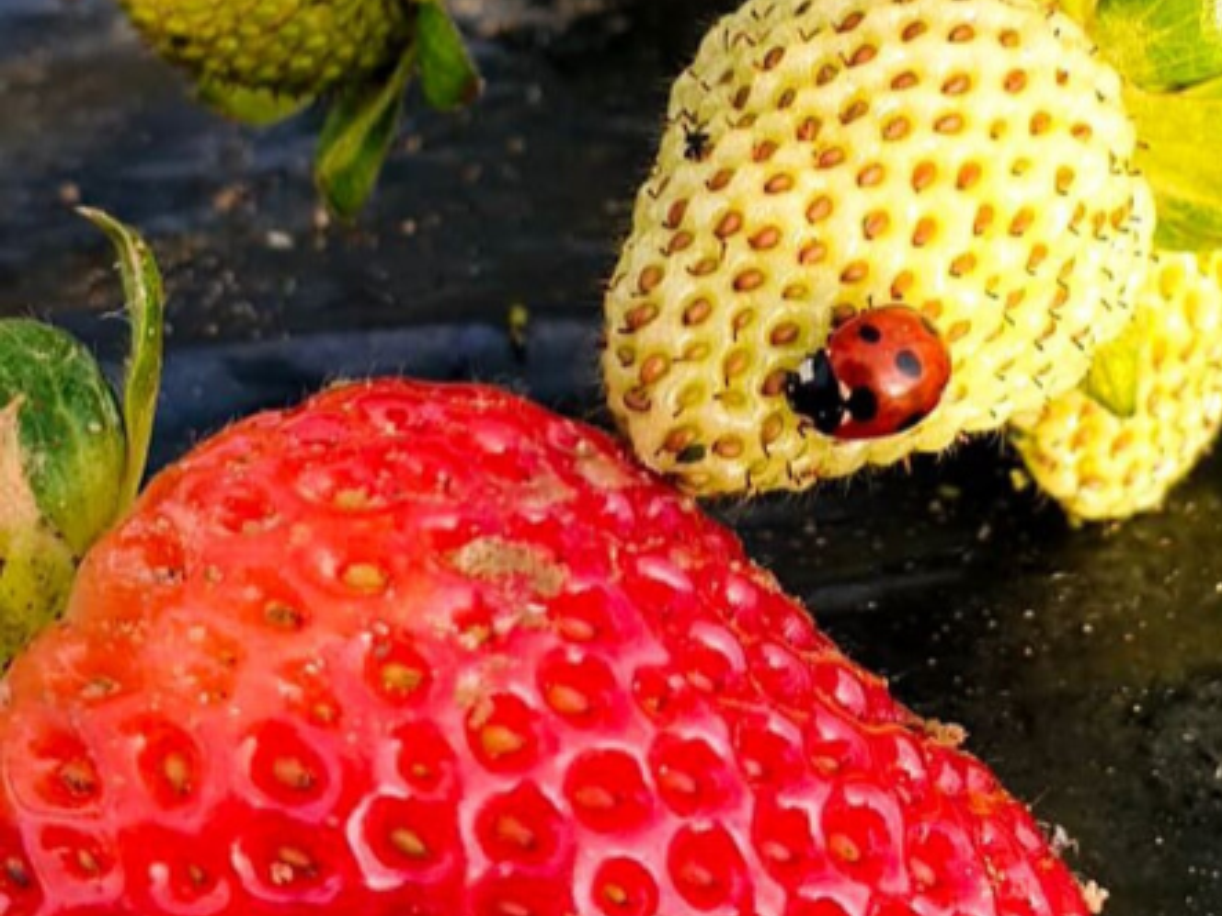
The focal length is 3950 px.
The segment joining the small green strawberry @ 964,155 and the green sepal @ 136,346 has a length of 0.035 metres.
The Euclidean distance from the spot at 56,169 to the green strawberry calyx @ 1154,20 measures 0.088 metres.
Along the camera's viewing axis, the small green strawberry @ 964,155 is 0.163 metres out.
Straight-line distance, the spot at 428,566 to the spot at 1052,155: 0.033 metres.
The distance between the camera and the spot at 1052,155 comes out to 0.164 metres.
